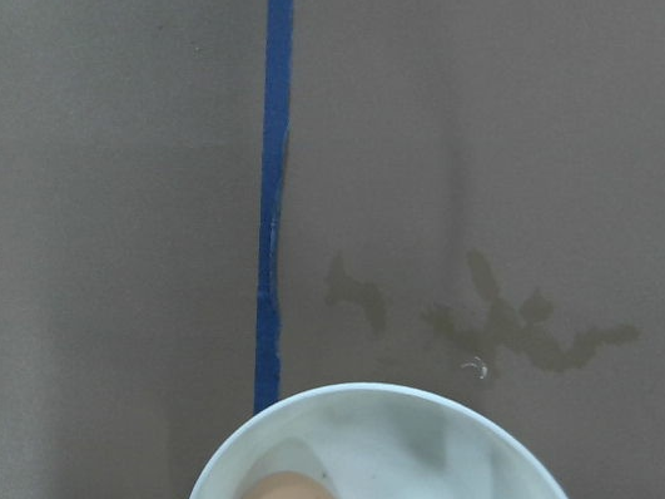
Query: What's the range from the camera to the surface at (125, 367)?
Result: 23.1 cm
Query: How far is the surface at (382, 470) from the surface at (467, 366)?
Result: 4.8 cm
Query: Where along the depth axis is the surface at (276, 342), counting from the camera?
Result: 21.7 cm
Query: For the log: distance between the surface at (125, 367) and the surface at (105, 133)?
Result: 9.4 cm
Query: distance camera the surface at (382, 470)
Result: 20.5 cm
